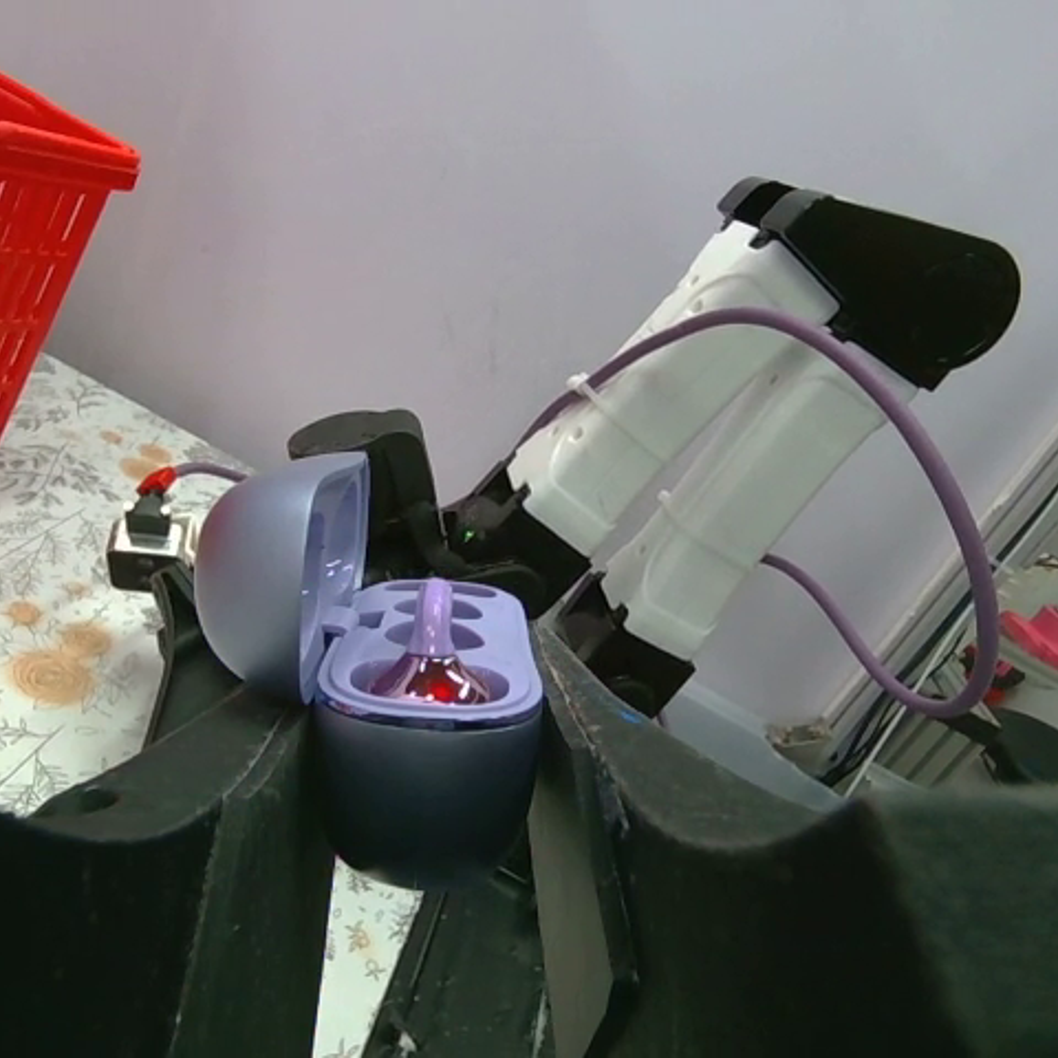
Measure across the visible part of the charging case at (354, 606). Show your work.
Physical size ≈ 5.3 cm
Endpoints: (271, 471), (506, 855)
Size in pixels = √((506 − 271)² + (855 − 471)²) = 450 px
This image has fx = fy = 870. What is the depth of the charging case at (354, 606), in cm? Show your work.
Distance = focal length × physical size / size in pixels = 870 × 5.3 / 450 = 10.2 cm
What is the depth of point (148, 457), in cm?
74.6
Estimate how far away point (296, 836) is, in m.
0.10
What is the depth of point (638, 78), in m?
0.68
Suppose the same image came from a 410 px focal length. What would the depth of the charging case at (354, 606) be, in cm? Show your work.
Distance = focal length × physical size / size in pixels = 410 × 5.3 / 450 = 4.8 cm
